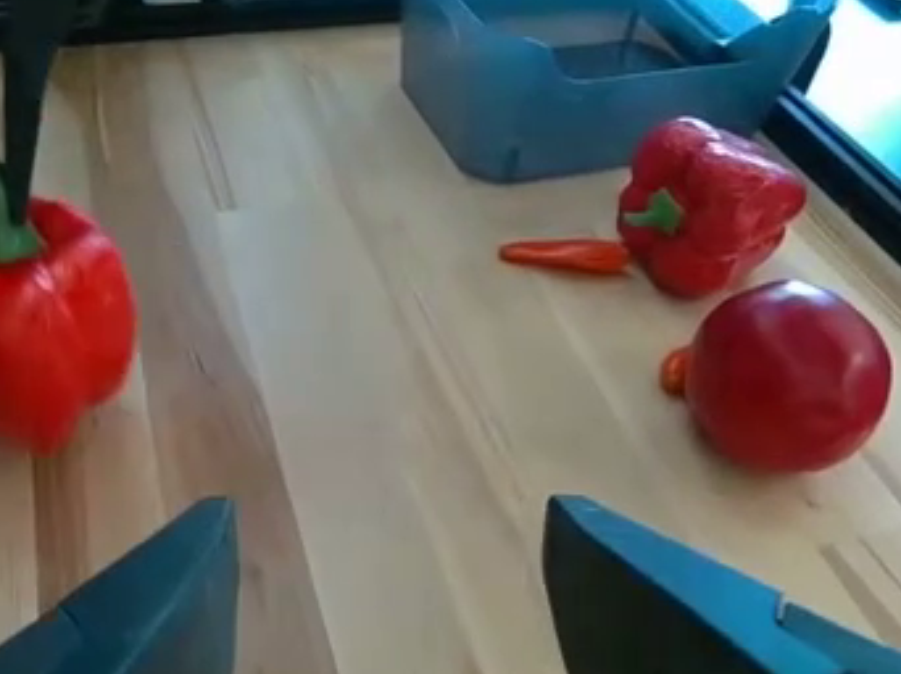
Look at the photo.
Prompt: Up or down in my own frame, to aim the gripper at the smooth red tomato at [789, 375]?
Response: Down.

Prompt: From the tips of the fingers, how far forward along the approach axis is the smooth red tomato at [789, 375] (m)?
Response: 0.179 m.

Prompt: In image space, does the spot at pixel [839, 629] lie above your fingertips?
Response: No.

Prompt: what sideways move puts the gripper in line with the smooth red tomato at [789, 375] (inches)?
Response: Right 5.8 in.

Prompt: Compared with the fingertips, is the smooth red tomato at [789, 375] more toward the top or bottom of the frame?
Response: Top.

